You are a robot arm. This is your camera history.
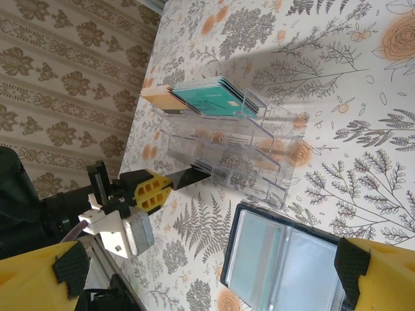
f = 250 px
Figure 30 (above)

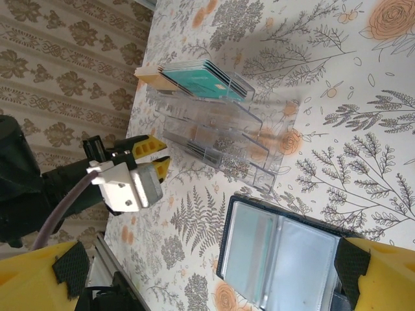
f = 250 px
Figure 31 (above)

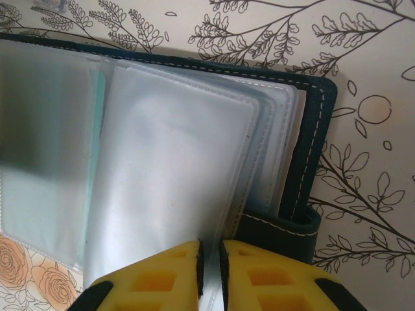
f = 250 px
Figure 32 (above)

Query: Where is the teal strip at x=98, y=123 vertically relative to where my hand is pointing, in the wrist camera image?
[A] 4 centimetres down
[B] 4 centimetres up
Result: B
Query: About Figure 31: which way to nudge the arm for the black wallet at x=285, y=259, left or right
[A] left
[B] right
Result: B
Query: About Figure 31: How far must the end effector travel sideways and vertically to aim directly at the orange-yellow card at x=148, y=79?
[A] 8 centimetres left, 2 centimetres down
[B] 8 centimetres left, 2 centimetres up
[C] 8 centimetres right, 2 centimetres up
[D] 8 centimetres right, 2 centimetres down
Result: B
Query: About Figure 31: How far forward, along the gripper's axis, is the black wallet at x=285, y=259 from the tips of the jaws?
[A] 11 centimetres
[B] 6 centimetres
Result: A
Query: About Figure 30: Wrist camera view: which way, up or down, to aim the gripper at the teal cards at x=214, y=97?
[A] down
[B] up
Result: B
